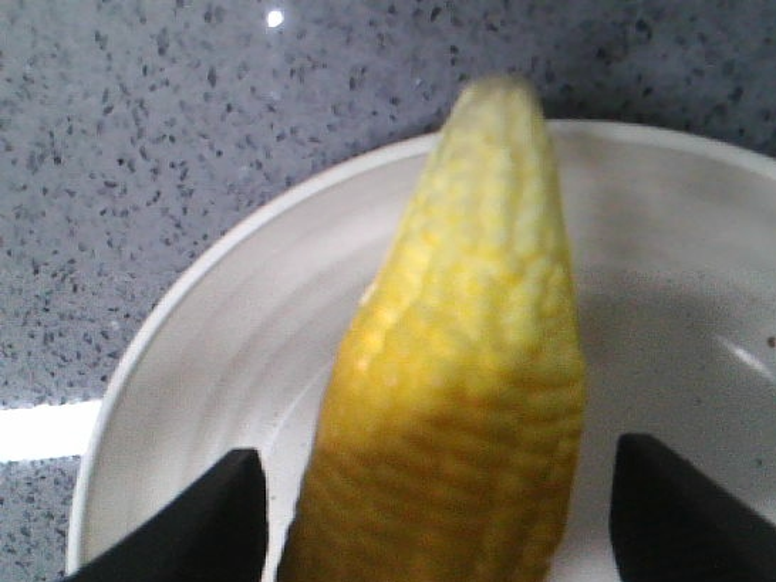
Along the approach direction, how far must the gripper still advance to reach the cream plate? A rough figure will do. 0.02 m
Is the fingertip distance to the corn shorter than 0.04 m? yes
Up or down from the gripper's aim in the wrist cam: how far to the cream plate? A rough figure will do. up by 0.03 m
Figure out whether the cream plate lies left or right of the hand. right
